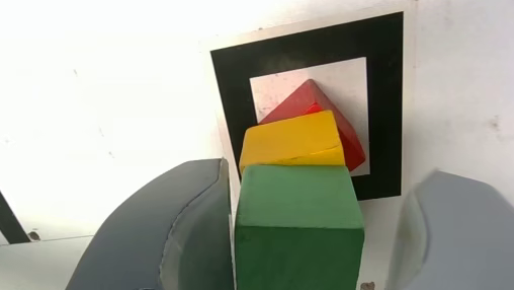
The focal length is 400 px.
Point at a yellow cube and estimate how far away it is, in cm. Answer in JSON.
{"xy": [292, 143], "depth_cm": 15.6}
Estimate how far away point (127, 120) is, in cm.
23.8
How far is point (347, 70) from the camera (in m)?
0.21
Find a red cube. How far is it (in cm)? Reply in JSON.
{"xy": [312, 109], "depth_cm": 18.3}
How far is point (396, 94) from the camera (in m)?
0.21
